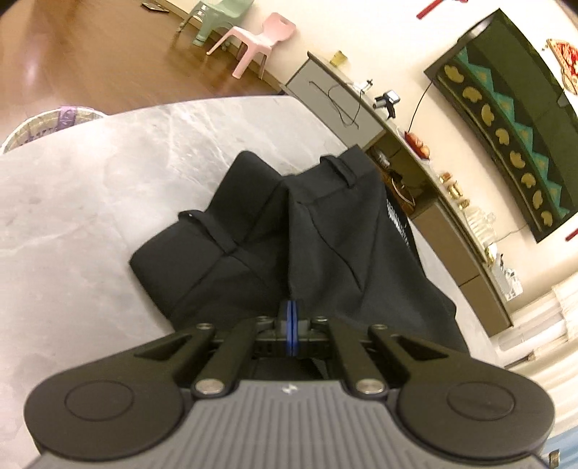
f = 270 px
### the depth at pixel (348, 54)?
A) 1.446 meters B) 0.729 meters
A)

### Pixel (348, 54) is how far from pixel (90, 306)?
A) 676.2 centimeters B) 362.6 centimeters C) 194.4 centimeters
C)

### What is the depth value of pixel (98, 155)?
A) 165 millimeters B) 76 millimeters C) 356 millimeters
A)

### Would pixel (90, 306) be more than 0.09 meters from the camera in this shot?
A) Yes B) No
A)

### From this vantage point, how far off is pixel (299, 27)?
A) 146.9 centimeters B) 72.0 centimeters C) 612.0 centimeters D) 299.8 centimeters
A)

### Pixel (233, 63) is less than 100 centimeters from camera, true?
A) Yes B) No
B)

